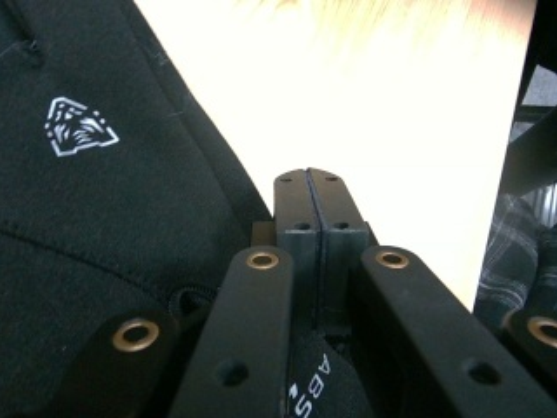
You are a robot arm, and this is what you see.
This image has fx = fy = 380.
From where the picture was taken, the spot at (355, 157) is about 5.5 in away.
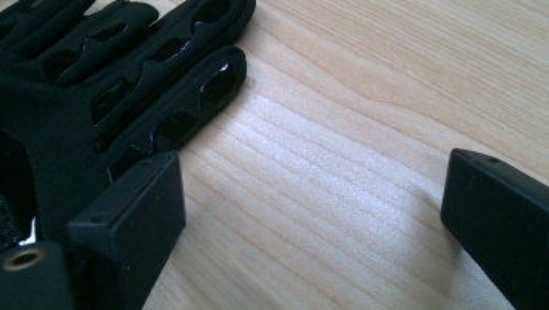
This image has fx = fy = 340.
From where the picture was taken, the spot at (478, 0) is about 5.8 in away.
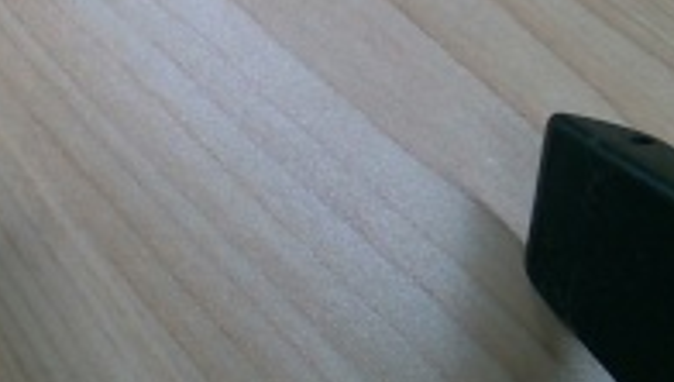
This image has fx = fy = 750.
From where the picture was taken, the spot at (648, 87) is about 5.1 in away.
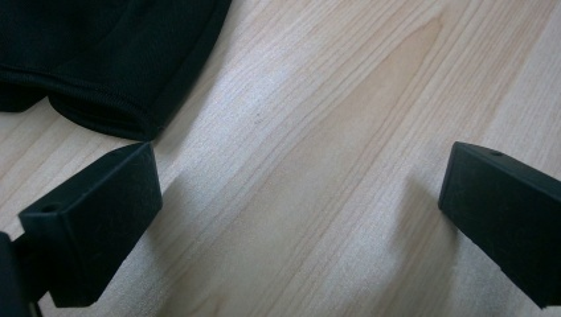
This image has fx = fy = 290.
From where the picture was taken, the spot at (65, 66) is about 3.6 in away.
